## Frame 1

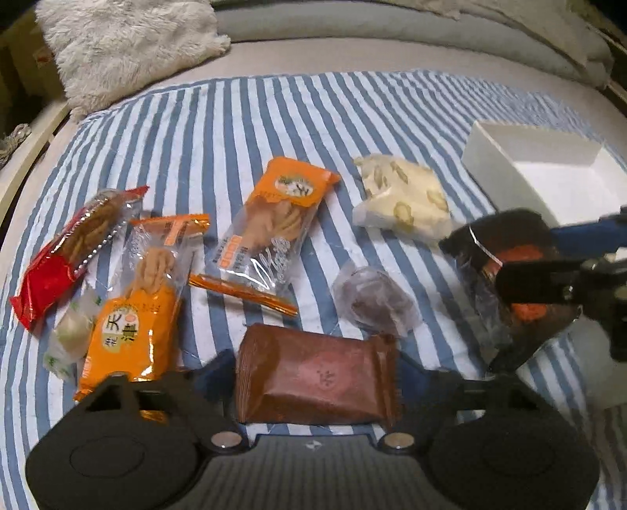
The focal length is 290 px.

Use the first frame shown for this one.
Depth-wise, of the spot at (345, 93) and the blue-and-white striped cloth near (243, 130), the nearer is the blue-and-white striped cloth near (243, 130).
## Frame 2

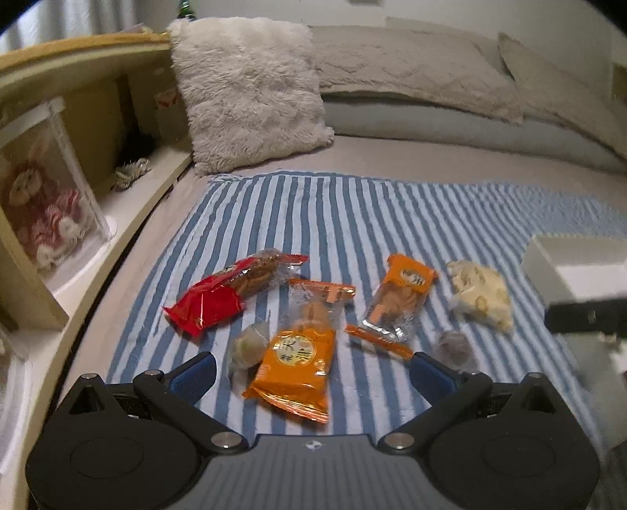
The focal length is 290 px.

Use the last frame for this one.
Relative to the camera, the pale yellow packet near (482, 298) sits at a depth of 0.263 m.
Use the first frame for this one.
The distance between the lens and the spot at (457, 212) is 0.229 m.
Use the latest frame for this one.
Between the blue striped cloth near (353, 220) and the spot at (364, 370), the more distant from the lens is the blue striped cloth near (353, 220).
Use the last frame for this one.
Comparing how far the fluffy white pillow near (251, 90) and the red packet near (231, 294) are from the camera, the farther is the fluffy white pillow.
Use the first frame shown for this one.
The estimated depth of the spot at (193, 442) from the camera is 0.057 m.
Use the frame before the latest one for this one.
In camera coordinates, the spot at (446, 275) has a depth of 0.196 m.
